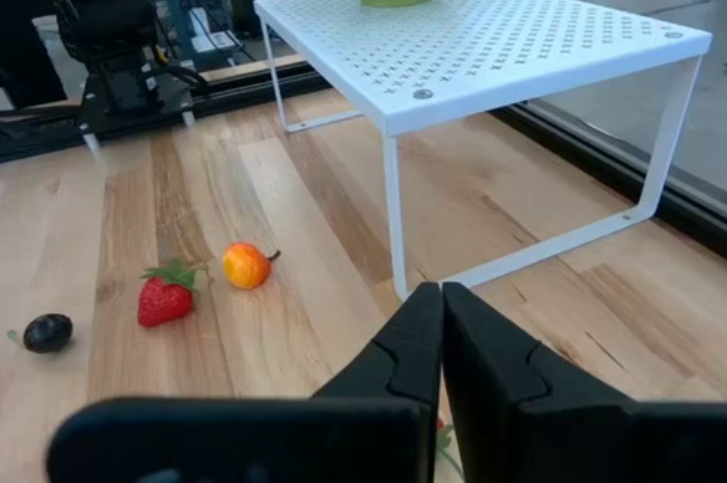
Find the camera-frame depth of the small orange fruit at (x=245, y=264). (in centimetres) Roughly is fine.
The depth is 33 cm.

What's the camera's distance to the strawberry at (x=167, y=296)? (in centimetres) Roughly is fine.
30 cm from the camera.

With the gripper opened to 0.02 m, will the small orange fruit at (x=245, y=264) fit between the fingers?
no

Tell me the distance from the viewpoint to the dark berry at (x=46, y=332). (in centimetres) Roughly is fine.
Depth: 29 cm.

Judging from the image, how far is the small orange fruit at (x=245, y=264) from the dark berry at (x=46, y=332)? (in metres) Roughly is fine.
roughly 0.12 m

